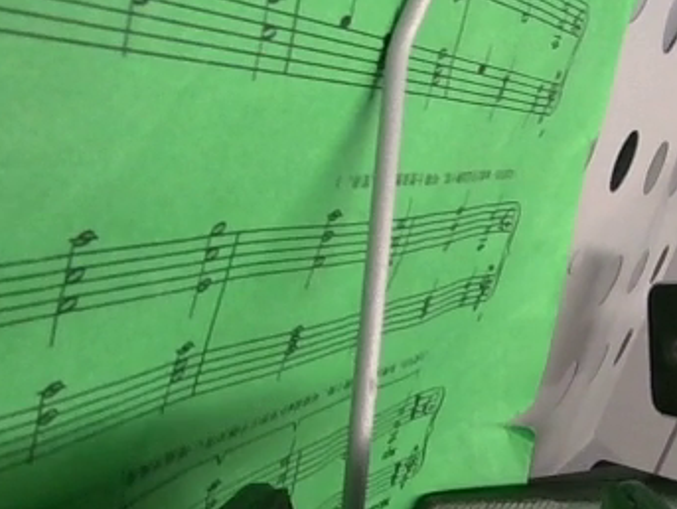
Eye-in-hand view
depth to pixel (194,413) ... 10.3 cm
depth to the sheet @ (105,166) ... 7.7 cm
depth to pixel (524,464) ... 18.8 cm
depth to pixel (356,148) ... 10.8 cm
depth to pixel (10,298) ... 7.4 cm
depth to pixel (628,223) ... 26.0 cm
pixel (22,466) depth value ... 8.3 cm
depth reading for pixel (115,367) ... 8.8 cm
